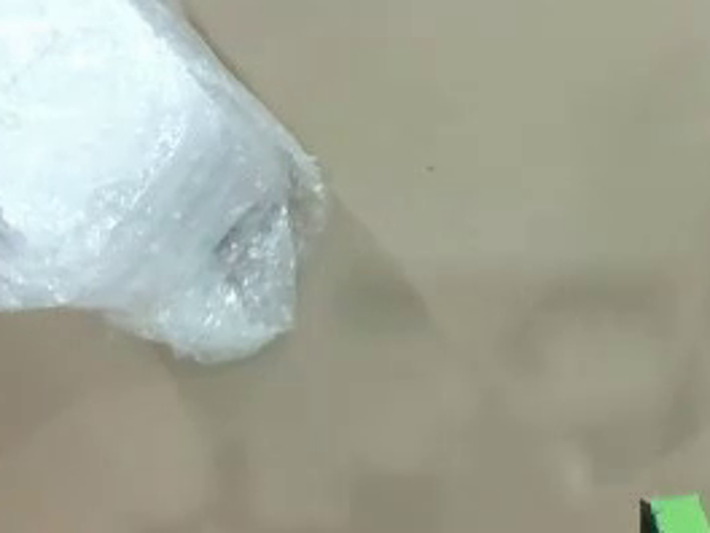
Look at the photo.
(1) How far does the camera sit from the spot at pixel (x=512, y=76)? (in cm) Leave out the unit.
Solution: 25.1
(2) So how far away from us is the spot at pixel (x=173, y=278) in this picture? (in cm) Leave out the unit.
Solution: 21.4
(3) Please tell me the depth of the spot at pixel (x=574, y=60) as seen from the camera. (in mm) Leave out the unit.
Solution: 249
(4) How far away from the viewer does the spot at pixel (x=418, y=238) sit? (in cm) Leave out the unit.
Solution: 25.1
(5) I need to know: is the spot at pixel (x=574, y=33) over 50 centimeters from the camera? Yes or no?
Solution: no
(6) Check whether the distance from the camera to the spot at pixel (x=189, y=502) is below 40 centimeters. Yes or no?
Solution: yes
